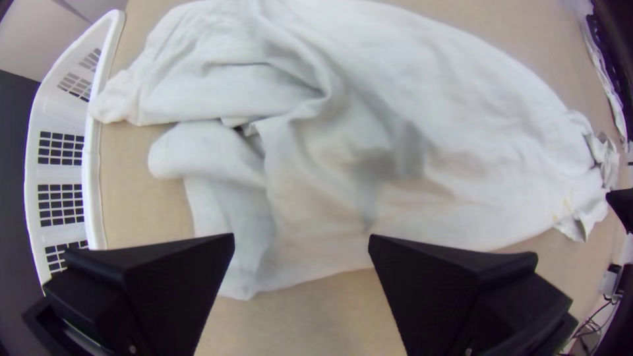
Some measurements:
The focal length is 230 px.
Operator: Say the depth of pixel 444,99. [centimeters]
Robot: 12.6 cm
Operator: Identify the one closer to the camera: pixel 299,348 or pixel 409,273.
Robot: pixel 409,273
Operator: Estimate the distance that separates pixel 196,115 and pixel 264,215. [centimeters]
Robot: 8.1 cm
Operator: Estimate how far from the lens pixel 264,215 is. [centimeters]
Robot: 14.7 cm
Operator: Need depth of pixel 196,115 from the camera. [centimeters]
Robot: 13.4 cm
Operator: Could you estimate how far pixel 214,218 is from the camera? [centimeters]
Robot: 15.2 cm
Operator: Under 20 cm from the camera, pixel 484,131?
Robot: yes
